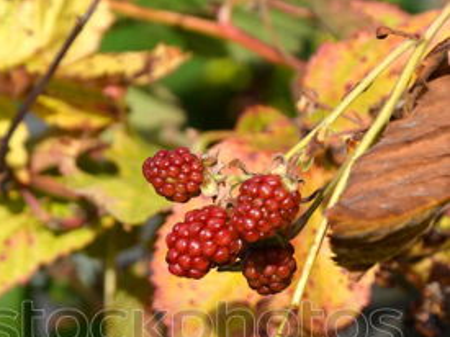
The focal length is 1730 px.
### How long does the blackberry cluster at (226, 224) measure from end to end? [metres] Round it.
0.03

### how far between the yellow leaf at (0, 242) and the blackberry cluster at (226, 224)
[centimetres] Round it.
11

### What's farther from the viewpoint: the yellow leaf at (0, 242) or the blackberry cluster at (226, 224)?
yellow leaf

